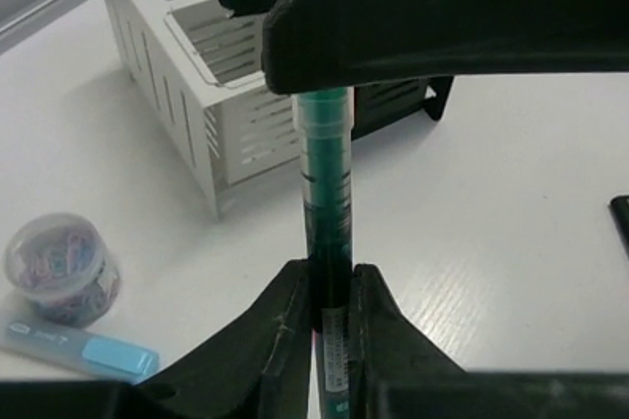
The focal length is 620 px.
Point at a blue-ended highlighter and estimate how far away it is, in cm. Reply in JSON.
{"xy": [86, 351], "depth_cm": 38.9}
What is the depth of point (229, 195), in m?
0.469
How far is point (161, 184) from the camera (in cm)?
48.1
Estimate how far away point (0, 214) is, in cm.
45.2
